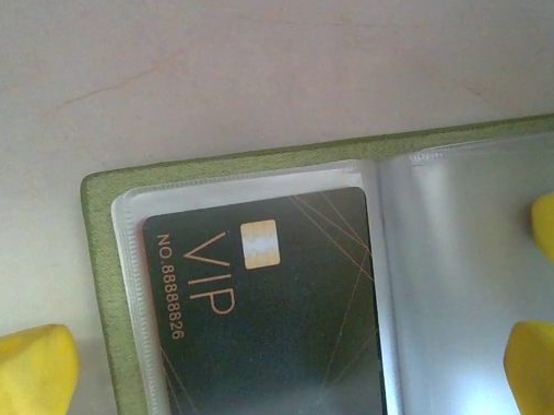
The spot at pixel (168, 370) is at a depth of 10.7 cm.
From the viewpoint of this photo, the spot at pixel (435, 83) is 12.1 cm away.
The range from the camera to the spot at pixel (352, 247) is 11.1 cm.
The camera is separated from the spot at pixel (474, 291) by 12.6 cm.
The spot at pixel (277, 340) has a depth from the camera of 10.9 cm.
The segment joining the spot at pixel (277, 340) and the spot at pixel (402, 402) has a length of 4.3 cm.
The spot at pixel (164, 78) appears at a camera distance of 10.9 cm.
